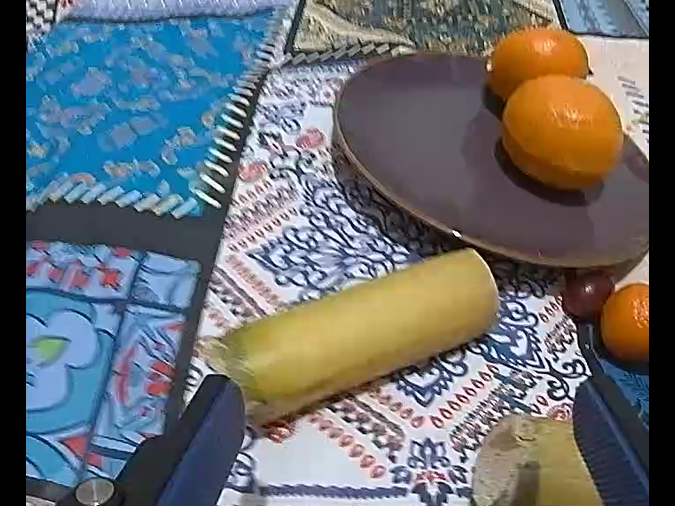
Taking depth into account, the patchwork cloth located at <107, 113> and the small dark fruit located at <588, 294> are 291 millimetres apart.
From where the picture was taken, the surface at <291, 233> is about 257 millimetres away.
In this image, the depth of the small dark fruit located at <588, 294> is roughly 226 millimetres.
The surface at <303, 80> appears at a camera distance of 330 millimetres.
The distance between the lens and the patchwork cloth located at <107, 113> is 311 millimetres.
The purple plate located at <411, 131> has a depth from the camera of 301 millimetres.
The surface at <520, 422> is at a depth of 158 millimetres.
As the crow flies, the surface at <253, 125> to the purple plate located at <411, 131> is 90 millimetres.
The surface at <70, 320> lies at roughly 213 millimetres from the camera.
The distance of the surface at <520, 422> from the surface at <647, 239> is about 144 millimetres.
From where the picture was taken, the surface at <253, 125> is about 302 millimetres away.
